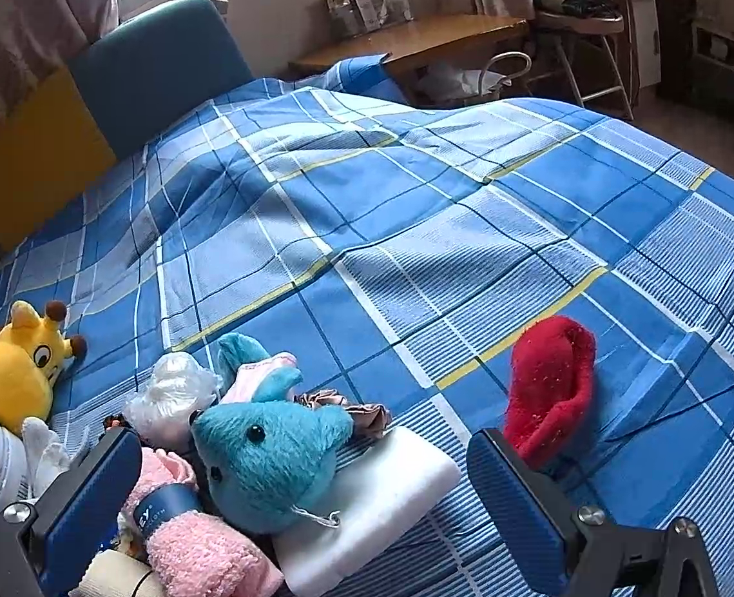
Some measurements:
<question>Can you tell how far pixel (396, 258) is from the camera (cm)? Return JSON.</question>
<answer>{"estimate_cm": 32.7}</answer>
<question>How much further from the lens than pixel (89, 476) is pixel (418, 356) (cm)? Return JSON.</question>
<answer>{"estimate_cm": 19.7}</answer>
<question>Tell which is farther away: pixel (117, 581) or pixel (214, 358). Return JSON.</question>
<answer>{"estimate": "pixel (214, 358)"}</answer>
